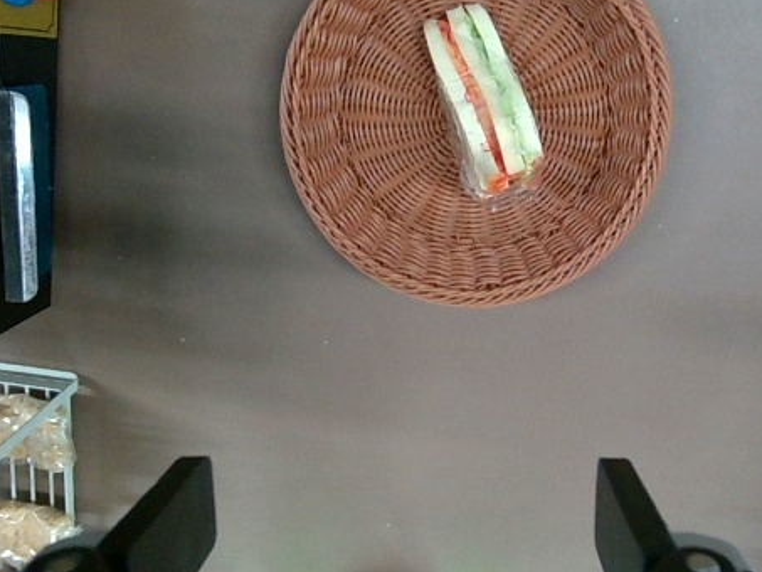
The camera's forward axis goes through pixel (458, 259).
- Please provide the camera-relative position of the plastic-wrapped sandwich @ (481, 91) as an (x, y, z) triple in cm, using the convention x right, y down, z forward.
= (1.6, -11.8, 45.8)
